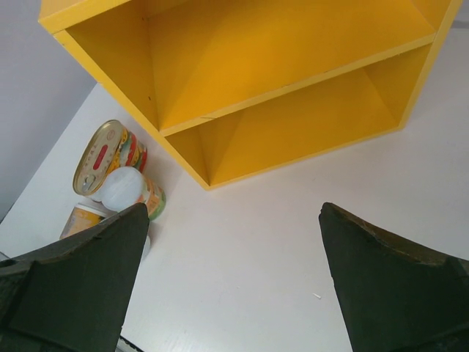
- If this image is rotated 90 degrees clockwise, would the small can at (129, 189) end up above or below the gripper?
- above
- Suppose the image is mirrored so that its top and bottom trade places. Is the oval tin at (102, 155) then on the right or left side?
- left
- Annotating this image, I draw a line starting at the small can at (129, 189) and ending at the gripper. Does it head right or left?
- right
